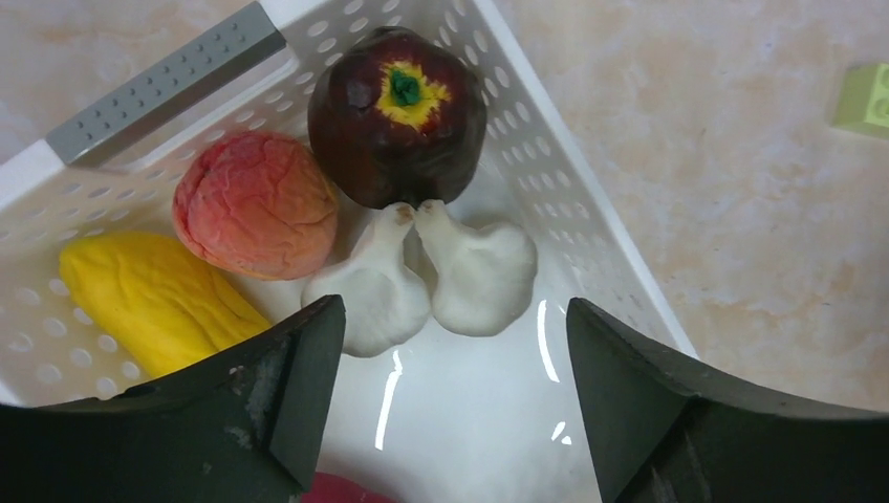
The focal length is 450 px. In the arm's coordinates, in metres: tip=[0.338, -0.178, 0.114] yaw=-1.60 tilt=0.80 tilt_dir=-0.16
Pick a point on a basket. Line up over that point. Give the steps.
Basket: at (455, 423)
Where the gripper would land: (431, 280)
Gap right in the image ≈ 0.016 m
Gap up in the image ≈ -0.087 m
Image right, in the arm's axes = (cos(yaw), sin(yaw)) = (cos(-1.60), sin(-1.60)) = (-0.029, -1.000)
Image up, in the arm's axes = (-sin(yaw), cos(yaw)) = (1.000, -0.029)
Move = gap right × image right + gap up × image up = 0.016 × (-0.029, -1.000) + (-0.087) × (1.000, -0.029) = (-0.087, -0.013) m
New position = tip + move = (0.338, -0.178) + (-0.087, -0.013) = (0.251, -0.191) m
Distance to move = √((-0.087)² + (-0.013)²) = 0.088 m
Lined up before moving (within 0.02 m)? 0.088 ≥ 0.02, so no
